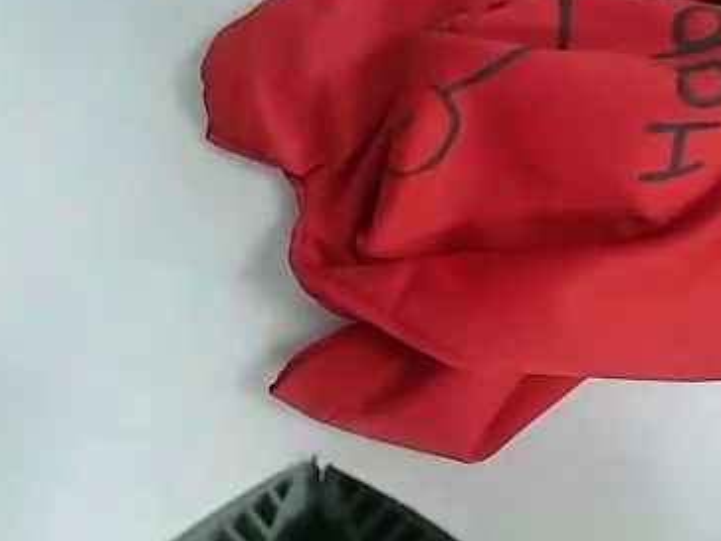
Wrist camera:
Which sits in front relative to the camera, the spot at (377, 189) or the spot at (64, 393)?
spot at (377, 189)

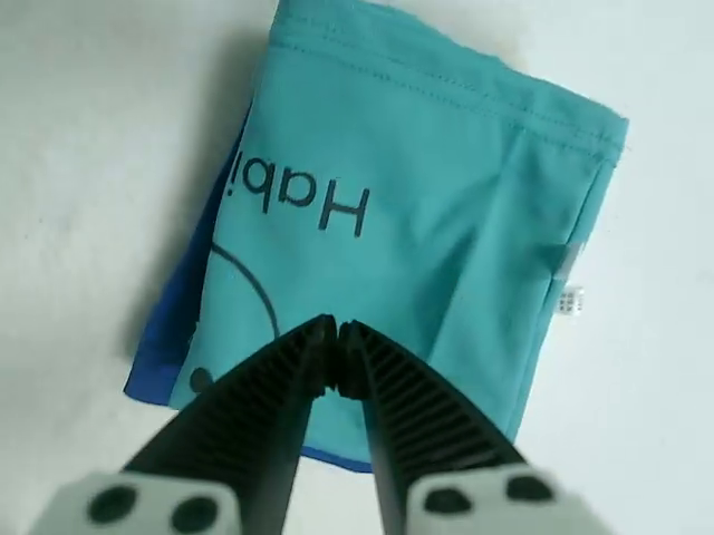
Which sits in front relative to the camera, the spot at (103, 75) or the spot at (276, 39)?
spot at (276, 39)

